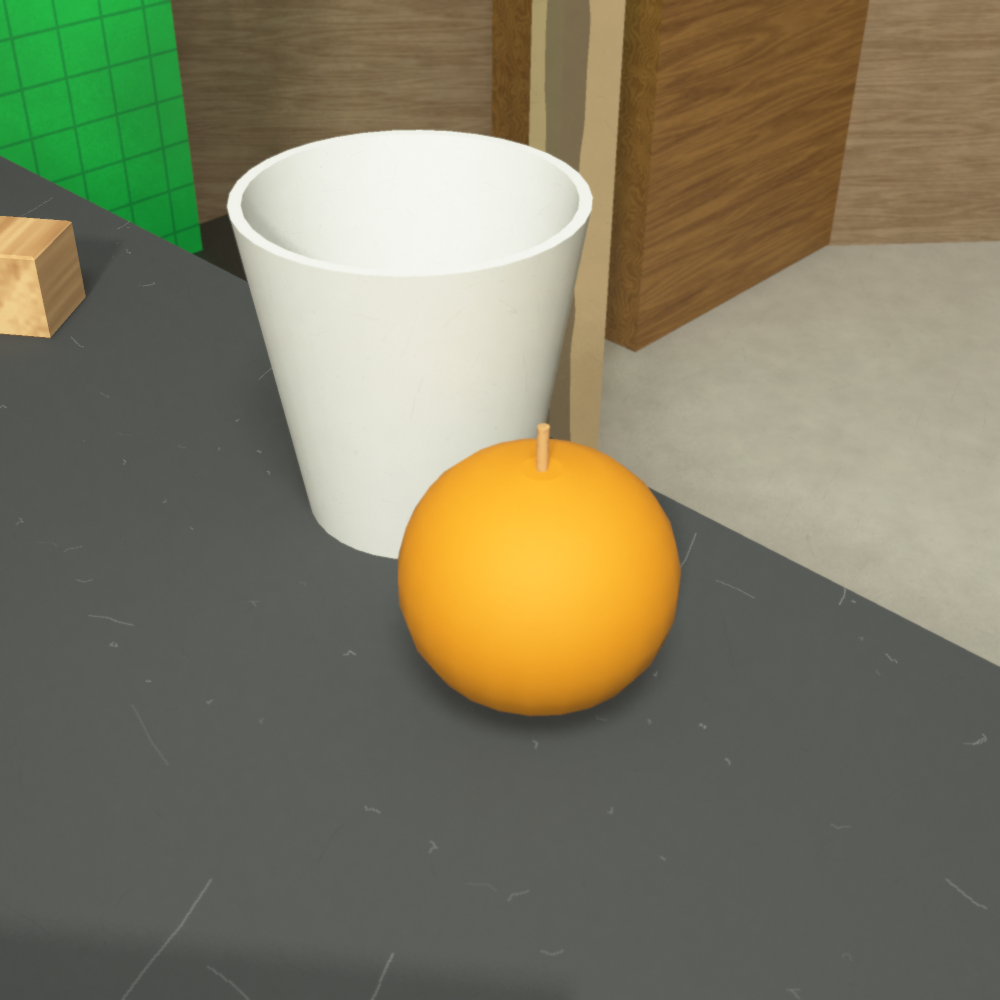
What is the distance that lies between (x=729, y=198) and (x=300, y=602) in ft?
6.682

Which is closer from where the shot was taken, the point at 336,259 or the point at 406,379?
the point at 406,379

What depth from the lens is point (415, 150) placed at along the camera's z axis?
1.157 feet

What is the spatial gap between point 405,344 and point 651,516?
0.217 feet

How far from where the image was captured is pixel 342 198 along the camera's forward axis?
0.352 m

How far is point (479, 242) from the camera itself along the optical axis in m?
0.360

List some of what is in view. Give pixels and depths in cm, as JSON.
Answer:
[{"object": "cup", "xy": [407, 337], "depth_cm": 29.5}]

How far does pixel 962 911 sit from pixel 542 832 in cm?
8.2

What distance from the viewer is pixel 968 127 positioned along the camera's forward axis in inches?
97.12

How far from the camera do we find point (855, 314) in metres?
2.356

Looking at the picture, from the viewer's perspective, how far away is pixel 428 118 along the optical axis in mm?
2374

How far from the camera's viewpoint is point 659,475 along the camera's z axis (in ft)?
6.390

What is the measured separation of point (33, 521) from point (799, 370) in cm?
195.1

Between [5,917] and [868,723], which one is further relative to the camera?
[868,723]

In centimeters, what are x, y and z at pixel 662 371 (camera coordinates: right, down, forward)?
(26.3, -20.8, 218.9)

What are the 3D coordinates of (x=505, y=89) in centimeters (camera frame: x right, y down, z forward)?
(0.9, -66.4, 218.9)

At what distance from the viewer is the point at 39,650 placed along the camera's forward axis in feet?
1.033

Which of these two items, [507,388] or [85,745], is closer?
[85,745]
